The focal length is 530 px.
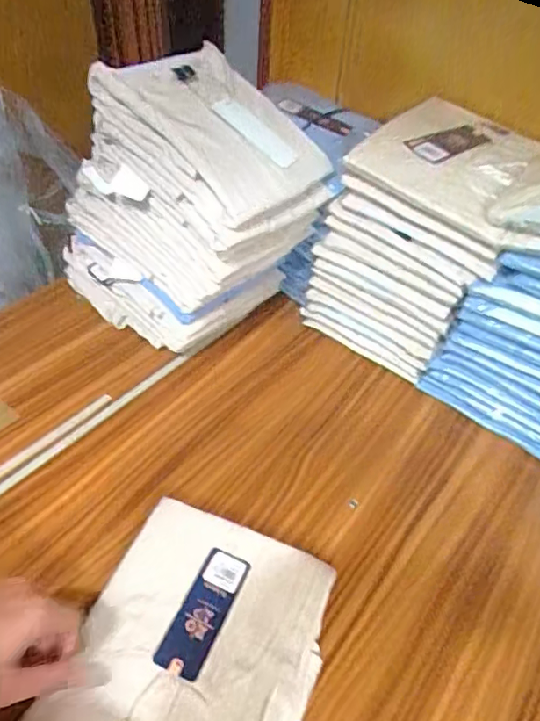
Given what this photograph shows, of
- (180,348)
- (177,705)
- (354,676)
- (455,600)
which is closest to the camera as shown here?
(177,705)

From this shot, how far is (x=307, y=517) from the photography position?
2.035 feet

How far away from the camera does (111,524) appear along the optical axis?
1.987ft

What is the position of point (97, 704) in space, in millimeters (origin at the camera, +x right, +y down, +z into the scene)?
(-145, 289, 453)

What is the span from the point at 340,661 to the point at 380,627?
5.3 centimetres

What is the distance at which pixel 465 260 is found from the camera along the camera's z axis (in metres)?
0.617

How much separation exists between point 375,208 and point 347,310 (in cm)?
16.9

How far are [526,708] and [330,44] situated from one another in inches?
36.27

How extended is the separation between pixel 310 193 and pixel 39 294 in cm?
48.4

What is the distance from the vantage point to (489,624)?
541 mm

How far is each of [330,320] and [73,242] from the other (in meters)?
0.408

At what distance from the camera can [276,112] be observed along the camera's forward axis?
0.735 m

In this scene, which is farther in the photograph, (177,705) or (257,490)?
(257,490)

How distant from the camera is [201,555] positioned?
553 millimetres

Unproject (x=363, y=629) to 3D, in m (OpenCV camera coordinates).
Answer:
(0.094, 0.269, 0.534)

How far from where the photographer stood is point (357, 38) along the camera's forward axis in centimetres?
86.2

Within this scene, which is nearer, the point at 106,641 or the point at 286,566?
the point at 106,641

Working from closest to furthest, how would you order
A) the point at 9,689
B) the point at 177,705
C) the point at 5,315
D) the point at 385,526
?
the point at 9,689 → the point at 177,705 → the point at 385,526 → the point at 5,315

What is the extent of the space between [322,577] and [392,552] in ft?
0.315

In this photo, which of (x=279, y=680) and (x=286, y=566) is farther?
(x=286, y=566)

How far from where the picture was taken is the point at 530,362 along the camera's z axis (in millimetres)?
633

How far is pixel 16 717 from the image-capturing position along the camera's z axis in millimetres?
452

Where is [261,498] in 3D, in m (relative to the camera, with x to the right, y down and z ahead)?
(-0.010, 0.165, 0.637)
